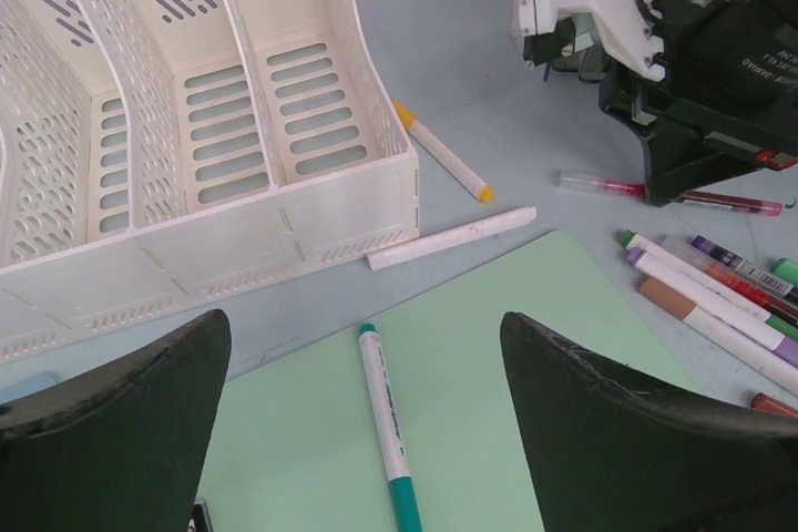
Would the claim 'the purple marker @ (745, 268) sits to the left of the white marker @ (497, 224) from the camera's view' be a mistake?
[A] yes
[B] no
Answer: [A] yes
If I push the purple marker @ (745, 268) from its left side, will it move toward the centre or away from the centre of the photo?
[A] toward the centre
[B] away from the centre
Answer: [B] away from the centre
